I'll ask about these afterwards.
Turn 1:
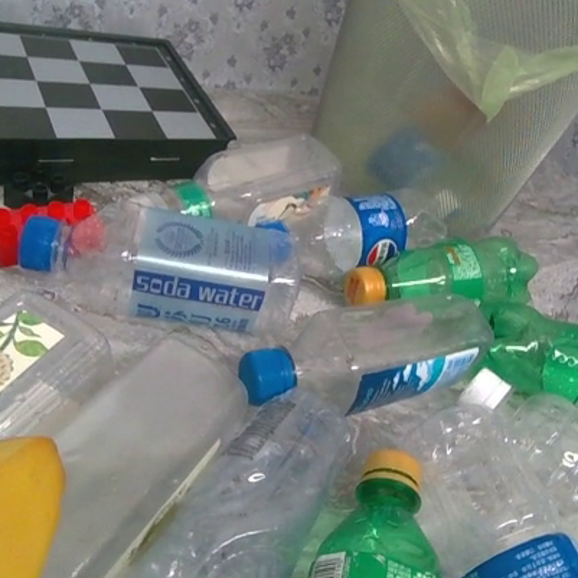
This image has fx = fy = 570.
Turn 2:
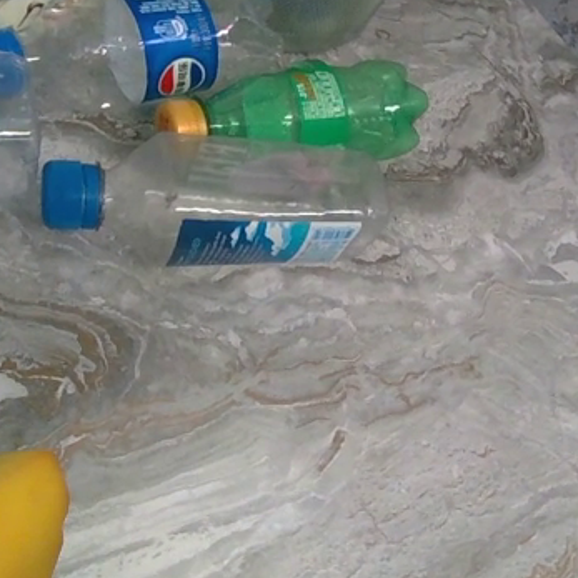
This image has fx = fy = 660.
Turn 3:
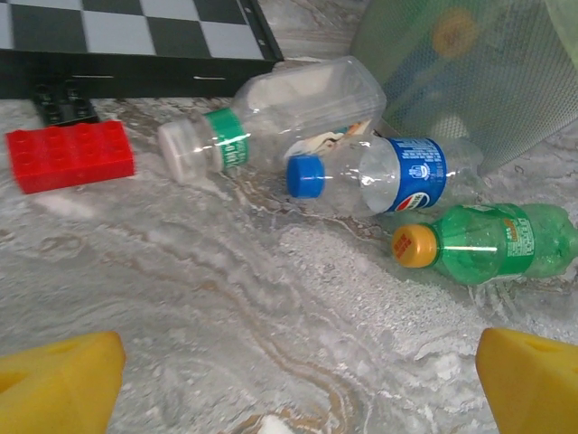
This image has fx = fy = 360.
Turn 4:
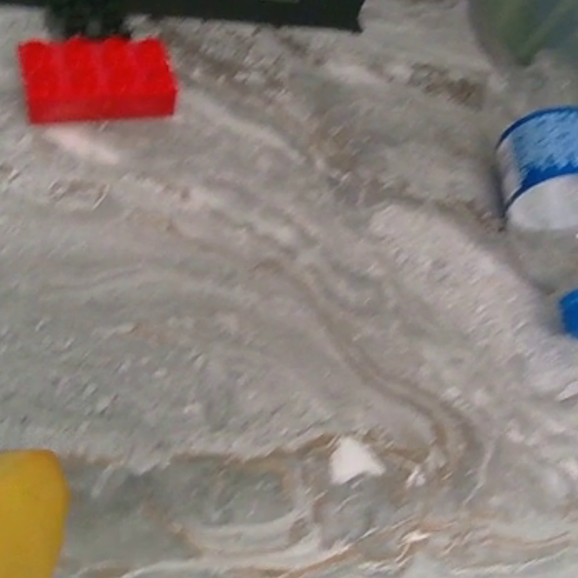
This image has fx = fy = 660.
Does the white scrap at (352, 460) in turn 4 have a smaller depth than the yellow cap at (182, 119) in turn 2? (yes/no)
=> Yes.
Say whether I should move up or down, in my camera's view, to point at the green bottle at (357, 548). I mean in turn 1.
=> Down.
